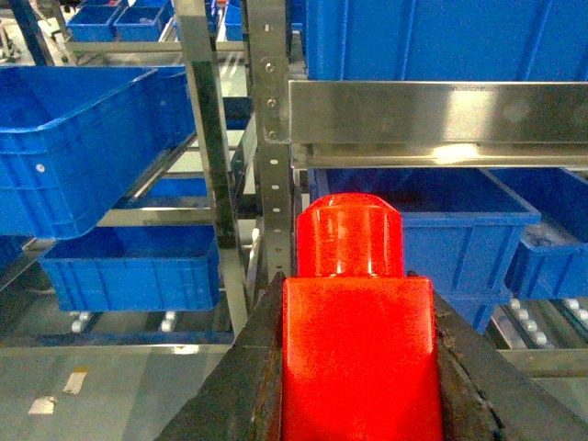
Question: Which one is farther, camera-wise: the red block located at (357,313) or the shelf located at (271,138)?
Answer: shelf

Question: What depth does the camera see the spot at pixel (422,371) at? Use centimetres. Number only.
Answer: 7.4

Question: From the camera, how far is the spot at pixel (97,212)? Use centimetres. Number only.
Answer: 57.1

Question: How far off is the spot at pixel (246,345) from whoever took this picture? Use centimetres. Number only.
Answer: 7.4

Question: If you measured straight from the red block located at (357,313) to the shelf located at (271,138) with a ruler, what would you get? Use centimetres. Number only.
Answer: 53.3

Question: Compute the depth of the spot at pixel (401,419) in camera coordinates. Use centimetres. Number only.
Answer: 7.4

